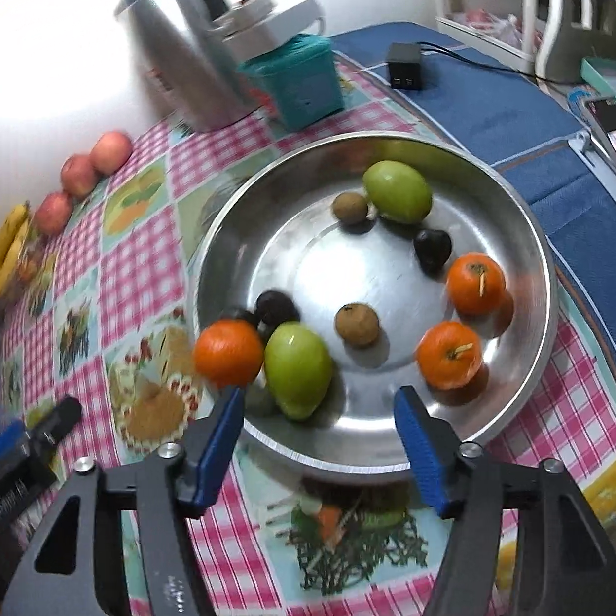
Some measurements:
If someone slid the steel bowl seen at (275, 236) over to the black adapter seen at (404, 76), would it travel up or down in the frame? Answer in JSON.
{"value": "up"}
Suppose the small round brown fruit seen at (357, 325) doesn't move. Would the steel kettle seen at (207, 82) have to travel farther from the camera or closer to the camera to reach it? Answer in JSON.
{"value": "closer"}
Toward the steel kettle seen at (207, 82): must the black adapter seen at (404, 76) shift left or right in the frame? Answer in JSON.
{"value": "left"}
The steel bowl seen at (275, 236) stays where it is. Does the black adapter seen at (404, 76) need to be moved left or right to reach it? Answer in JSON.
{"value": "left"}
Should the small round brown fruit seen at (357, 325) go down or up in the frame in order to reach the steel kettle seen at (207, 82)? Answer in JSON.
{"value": "up"}
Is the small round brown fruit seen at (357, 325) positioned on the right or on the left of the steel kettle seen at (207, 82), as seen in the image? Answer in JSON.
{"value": "right"}
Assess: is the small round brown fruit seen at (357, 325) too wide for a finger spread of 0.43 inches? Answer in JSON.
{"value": true}
